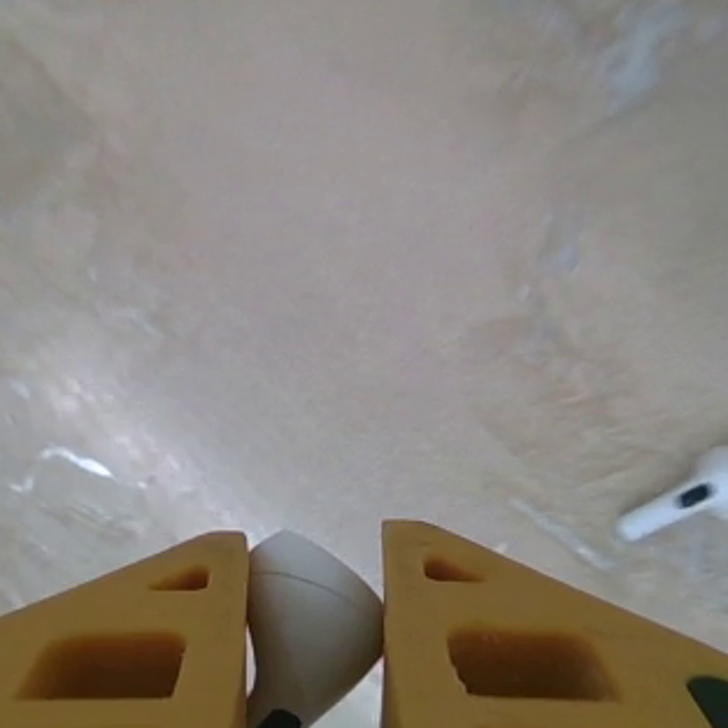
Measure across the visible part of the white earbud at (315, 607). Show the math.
Physical size ≈ 1.7 cm
Edges: (315, 543), (315, 722)
Size in the image = 722 − 543 = 179 px
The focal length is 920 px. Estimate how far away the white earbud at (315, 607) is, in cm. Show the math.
Distance from the camera = focal length × physical size ÷ size in the image = 920 × 1.7 ÷ 179 = 8.7 cm
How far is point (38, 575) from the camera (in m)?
0.24
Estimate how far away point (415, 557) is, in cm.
8.3
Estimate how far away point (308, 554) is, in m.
0.09
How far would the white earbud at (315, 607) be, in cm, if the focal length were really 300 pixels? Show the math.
Distance from the camera = focal length × physical size ÷ size in the image = 300 × 1.7 ÷ 179 = 2.8 cm
